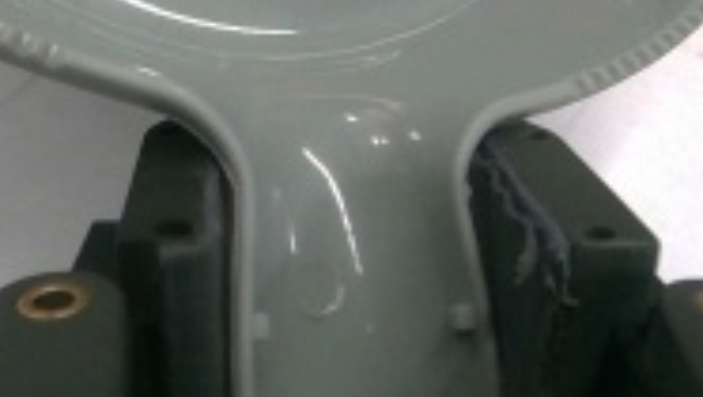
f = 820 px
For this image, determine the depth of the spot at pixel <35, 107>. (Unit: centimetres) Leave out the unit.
16.1
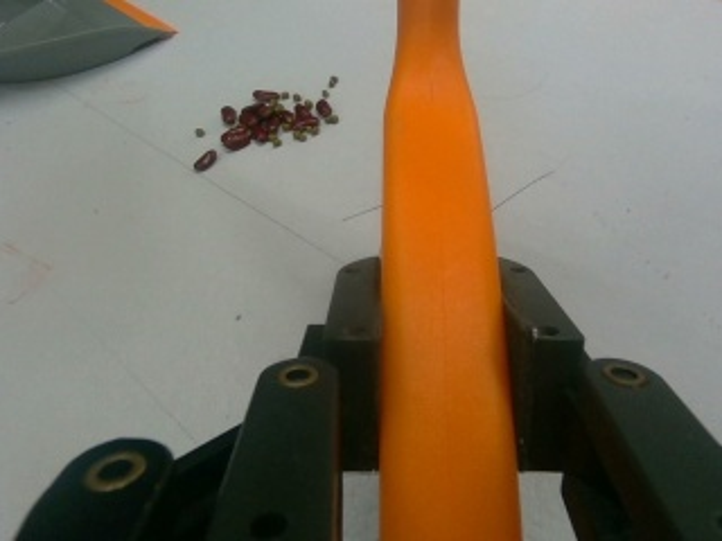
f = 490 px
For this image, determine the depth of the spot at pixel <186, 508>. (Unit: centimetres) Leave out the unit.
6.3
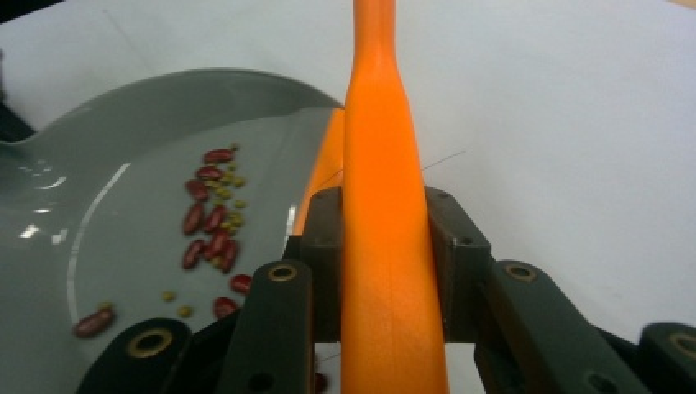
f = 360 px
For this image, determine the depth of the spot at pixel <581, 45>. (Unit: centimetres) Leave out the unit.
22.6
